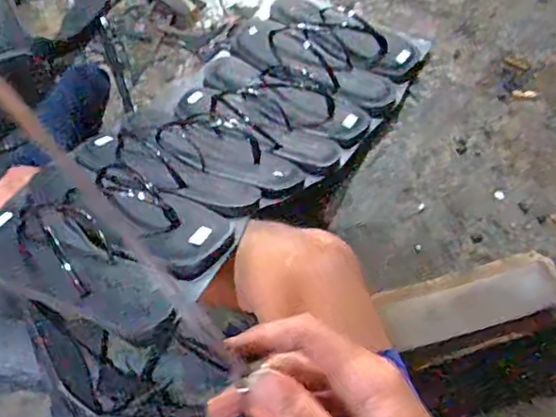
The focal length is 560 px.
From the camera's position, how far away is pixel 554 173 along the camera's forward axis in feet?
2.658

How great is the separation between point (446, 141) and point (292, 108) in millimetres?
222

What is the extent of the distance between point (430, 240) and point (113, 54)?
54.1cm

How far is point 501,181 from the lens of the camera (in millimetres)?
789

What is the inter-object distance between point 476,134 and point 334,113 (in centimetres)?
21.2

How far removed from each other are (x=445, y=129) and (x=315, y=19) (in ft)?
0.871

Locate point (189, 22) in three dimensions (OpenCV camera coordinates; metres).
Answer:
(-0.147, -0.307, 0.897)

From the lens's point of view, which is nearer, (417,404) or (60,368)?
(417,404)

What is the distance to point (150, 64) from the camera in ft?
2.794

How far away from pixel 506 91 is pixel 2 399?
81.4cm

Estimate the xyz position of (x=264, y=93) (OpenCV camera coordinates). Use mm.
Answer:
(-22, -166, 798)

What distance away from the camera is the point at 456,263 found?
0.725 meters

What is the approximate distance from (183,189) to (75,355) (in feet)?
0.748

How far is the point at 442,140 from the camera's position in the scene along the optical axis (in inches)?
32.12

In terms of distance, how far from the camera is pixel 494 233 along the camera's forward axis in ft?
2.462

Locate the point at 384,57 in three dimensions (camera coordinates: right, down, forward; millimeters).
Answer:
(157, -230, 863)

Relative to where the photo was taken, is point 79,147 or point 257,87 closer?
point 79,147

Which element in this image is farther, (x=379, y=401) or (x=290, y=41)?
(x=290, y=41)

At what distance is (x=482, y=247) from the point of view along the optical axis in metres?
0.737

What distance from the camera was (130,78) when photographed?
833 millimetres

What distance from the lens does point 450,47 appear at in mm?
918

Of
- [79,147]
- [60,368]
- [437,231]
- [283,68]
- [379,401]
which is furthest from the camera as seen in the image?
[283,68]

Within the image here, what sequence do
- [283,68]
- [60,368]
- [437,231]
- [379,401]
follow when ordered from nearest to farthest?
[379,401]
[60,368]
[437,231]
[283,68]
